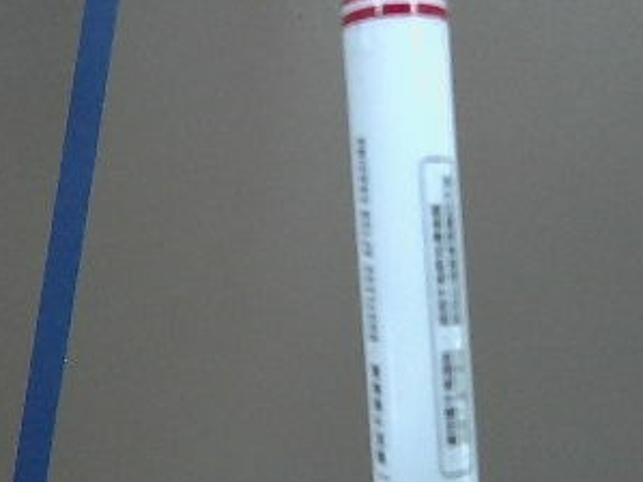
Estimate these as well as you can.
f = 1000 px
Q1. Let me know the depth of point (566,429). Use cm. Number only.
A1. 32.7

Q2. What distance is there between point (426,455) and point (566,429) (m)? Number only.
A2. 0.215

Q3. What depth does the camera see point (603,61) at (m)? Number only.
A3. 0.324

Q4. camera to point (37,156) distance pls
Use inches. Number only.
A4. 12.3

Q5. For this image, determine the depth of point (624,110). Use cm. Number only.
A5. 32.5

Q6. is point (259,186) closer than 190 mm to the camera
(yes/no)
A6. No.

